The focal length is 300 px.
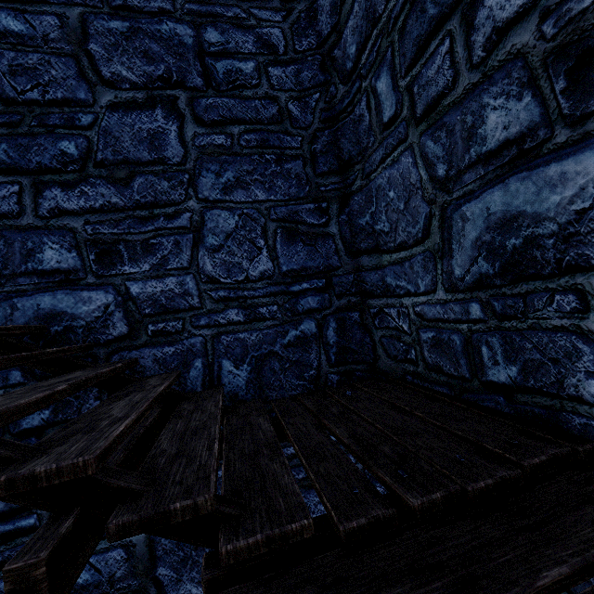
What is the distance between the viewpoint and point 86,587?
2.59 metres

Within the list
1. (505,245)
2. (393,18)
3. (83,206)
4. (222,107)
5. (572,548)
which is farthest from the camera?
(222,107)

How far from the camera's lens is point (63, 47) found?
2912 millimetres

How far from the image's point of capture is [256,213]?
10.5 ft

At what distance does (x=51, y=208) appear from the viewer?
2.77 metres

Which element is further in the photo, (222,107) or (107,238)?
(222,107)

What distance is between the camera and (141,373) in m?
2.83

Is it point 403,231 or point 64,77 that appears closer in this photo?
point 403,231

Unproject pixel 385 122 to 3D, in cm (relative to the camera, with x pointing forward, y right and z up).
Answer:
(261, 78, 154)

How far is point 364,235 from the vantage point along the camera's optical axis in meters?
3.17

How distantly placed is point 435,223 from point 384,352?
1449 millimetres

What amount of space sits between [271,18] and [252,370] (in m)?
4.01

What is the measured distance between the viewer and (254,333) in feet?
10.2

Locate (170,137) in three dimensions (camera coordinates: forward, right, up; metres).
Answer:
(3.07, -1.31, 1.65)

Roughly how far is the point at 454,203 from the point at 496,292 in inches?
25.8

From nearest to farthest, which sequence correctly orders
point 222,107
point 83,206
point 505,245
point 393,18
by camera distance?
point 505,245 < point 393,18 < point 83,206 < point 222,107

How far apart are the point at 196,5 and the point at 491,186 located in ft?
12.2

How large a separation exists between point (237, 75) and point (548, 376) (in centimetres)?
389

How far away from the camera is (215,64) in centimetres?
324

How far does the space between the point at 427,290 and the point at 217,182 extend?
2342 mm

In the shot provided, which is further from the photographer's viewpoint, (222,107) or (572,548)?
(222,107)

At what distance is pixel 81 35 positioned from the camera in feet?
9.71

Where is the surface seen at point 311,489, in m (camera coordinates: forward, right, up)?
(3.09, 0.15, -2.00)
